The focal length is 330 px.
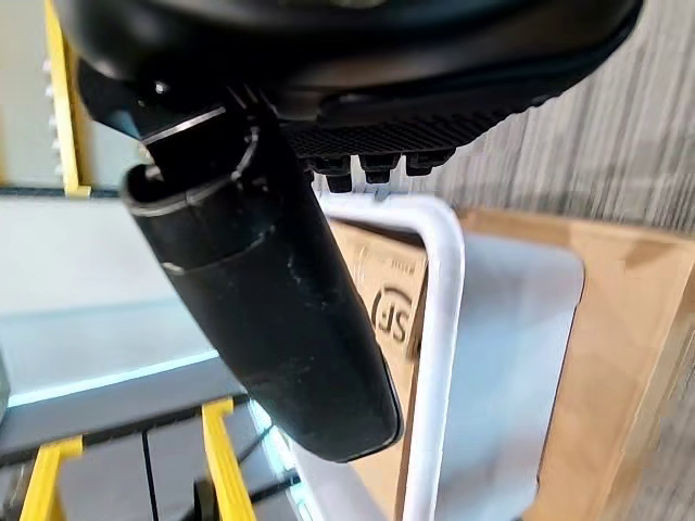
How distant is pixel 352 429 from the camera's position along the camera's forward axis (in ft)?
0.281

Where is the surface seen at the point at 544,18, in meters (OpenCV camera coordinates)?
(0.026, -0.033, 0.043)

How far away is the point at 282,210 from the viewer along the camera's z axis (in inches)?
2.30

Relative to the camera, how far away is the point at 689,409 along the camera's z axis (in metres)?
0.497

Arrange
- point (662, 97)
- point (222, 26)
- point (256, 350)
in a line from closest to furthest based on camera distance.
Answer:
point (222, 26), point (256, 350), point (662, 97)

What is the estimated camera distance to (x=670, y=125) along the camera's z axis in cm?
49.5

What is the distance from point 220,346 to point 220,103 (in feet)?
0.148

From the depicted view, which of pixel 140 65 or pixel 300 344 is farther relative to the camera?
pixel 300 344

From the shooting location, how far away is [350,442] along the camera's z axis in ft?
0.289

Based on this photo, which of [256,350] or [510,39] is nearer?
[510,39]

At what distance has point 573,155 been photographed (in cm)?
61.2

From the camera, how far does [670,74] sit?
490 millimetres

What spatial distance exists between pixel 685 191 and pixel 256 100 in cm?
68.3

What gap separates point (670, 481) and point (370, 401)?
74.7 centimetres

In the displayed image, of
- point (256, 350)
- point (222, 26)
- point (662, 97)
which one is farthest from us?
point (662, 97)

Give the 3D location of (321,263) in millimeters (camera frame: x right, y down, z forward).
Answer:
(-5, -1, 67)

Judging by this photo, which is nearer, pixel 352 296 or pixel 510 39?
pixel 510 39

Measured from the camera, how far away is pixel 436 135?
0.070 meters

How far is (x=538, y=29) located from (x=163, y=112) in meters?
0.055

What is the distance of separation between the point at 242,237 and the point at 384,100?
0.033 metres

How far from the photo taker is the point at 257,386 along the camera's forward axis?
74mm

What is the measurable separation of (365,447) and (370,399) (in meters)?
0.018

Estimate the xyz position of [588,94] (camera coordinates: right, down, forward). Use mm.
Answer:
(431, -313, 587)
